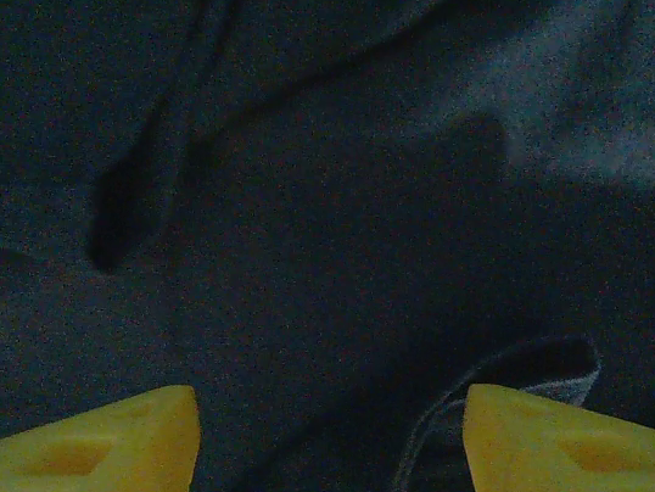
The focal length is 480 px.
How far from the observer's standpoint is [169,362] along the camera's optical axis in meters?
0.148

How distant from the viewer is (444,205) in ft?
0.405

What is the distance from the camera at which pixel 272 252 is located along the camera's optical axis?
136 mm

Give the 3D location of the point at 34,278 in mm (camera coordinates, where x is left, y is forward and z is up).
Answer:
(96, 155, -11)

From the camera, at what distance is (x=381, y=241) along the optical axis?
0.129 m

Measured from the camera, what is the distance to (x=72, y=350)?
0.512 ft

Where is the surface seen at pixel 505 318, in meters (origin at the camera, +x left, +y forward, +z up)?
(-0.046, 0.124, -0.019)

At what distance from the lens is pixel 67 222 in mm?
137

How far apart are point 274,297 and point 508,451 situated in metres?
0.079

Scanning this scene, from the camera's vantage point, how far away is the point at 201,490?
5.98 inches

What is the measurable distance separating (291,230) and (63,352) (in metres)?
0.090

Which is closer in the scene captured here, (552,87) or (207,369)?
(552,87)

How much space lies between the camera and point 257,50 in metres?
0.128

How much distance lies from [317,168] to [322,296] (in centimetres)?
3.6

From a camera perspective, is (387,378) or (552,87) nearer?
(552,87)

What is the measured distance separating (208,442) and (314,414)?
36 mm

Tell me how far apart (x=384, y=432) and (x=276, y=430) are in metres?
0.033

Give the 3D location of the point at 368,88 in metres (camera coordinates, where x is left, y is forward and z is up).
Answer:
(-0.011, 0.123, 0.041)

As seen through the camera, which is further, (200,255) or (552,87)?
(200,255)

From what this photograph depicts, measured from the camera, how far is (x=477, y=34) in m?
0.115
